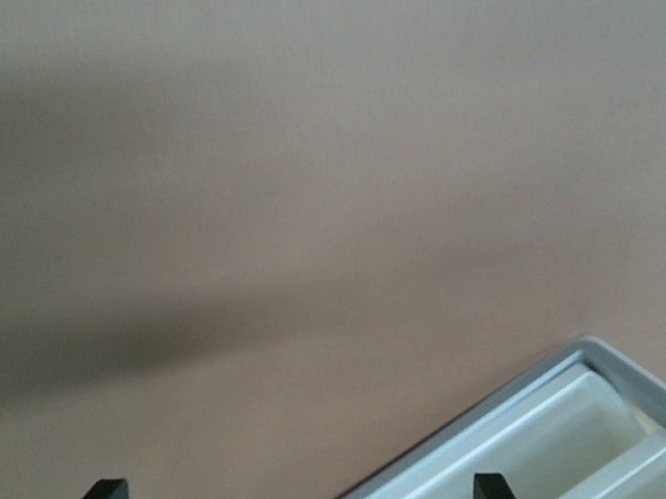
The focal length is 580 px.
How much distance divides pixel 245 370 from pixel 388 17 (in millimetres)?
187

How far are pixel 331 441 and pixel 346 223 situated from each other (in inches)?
5.37

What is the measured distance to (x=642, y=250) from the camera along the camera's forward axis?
35.2cm

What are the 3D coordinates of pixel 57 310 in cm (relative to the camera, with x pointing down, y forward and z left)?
(2.8, 26.7, 12.6)

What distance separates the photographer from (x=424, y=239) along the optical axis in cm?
30.7

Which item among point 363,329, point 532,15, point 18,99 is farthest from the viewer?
point 363,329

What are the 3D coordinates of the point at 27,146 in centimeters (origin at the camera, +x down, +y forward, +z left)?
(-4.2, 23.9, 12.4)

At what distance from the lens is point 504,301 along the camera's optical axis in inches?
13.28

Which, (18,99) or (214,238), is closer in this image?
(18,99)

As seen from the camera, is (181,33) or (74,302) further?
(74,302)

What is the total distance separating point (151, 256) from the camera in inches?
10.64

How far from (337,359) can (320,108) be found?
136 mm

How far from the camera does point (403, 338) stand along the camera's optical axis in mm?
328

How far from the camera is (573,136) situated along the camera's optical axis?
309mm

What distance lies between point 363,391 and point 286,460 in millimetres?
61

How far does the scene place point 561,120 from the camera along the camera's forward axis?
11.94 inches

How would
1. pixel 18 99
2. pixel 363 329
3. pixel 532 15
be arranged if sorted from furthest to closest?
pixel 363 329 > pixel 532 15 > pixel 18 99

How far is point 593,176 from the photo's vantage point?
321 millimetres

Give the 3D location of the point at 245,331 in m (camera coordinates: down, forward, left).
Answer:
(0.042, 0.299, 0.045)

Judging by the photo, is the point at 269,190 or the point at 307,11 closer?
the point at 307,11

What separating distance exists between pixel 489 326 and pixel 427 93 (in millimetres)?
143

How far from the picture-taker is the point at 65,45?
0.753 feet

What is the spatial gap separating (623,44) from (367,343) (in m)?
0.205
